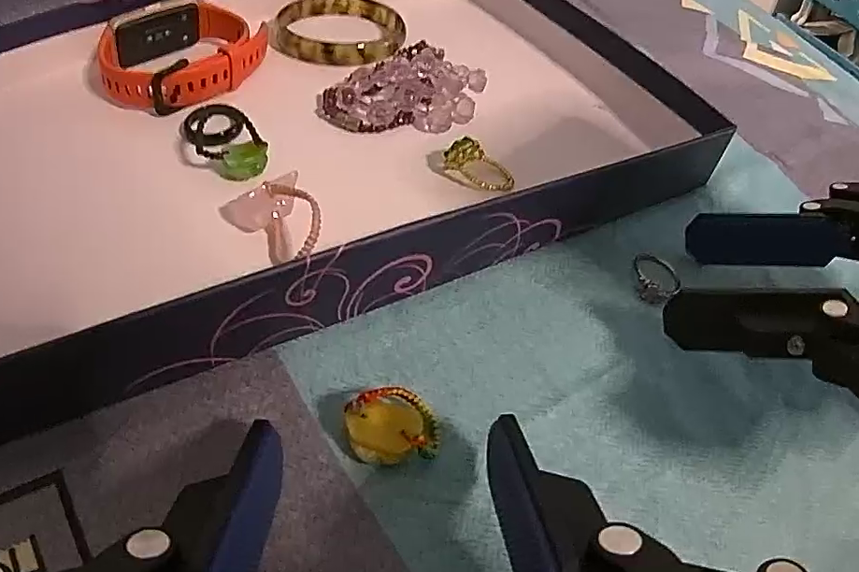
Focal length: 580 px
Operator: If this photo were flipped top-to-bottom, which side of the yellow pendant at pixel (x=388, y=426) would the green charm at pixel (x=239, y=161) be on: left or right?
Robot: Left
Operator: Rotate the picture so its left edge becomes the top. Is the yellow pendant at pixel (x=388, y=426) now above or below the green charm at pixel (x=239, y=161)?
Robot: Below
